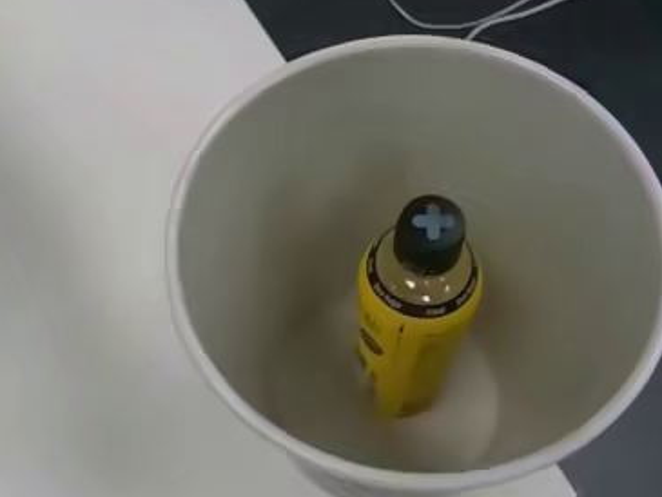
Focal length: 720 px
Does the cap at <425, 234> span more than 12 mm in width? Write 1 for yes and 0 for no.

1

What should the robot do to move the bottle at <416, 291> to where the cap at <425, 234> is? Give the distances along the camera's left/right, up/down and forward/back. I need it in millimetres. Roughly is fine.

0 right; 23 up; 25 back

